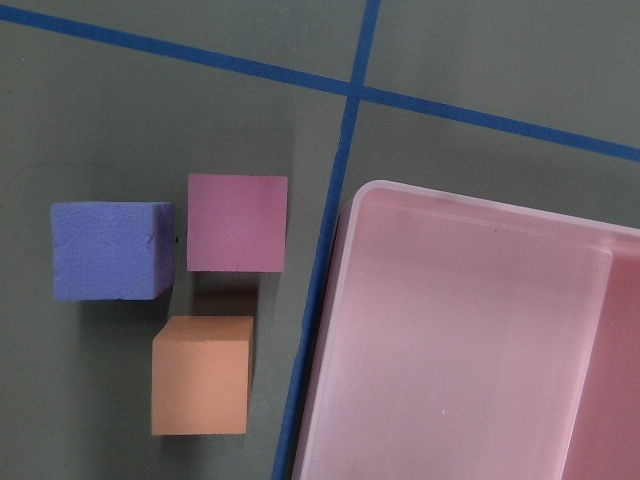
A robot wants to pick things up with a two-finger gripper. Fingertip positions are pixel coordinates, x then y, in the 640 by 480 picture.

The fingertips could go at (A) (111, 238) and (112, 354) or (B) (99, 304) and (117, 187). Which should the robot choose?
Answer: B

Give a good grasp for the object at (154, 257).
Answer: [[113, 307], [130, 183]]

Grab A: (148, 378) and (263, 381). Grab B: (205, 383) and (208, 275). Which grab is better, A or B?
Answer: A

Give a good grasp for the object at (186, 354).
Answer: [[146, 371], [266, 370]]

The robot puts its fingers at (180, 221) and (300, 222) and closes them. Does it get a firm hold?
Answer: Yes

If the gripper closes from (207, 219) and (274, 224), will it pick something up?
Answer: No

